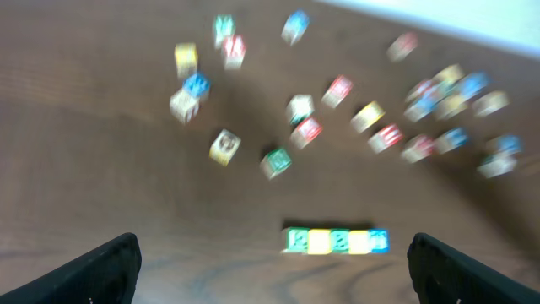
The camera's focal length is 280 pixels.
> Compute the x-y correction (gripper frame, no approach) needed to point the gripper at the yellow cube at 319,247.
0.064m right, 0.203m down
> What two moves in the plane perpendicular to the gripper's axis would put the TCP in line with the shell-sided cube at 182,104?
0.126m left, 0.038m down
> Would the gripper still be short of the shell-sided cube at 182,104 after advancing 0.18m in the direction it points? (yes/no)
yes
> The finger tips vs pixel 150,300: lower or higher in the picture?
higher
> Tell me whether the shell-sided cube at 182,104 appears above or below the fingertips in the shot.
above
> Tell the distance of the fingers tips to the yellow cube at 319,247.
approx. 0.294m
